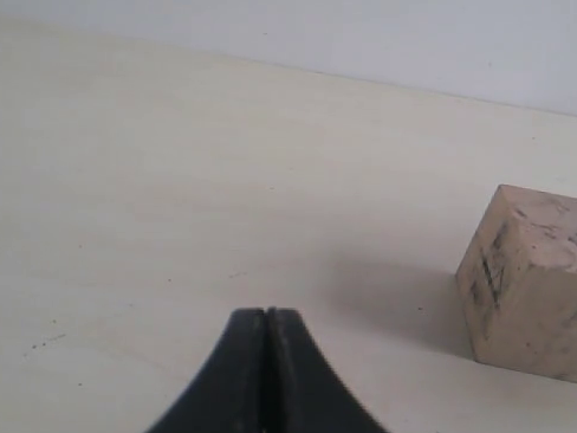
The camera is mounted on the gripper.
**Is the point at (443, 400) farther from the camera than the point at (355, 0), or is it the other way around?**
the point at (355, 0)

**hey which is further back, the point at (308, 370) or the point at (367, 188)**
the point at (367, 188)

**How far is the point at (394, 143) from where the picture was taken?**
21.9 in

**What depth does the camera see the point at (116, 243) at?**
15.2 in

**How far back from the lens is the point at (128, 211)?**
16.2 in

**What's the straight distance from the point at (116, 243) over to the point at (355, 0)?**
15.2 in

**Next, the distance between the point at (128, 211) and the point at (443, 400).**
9.5 in

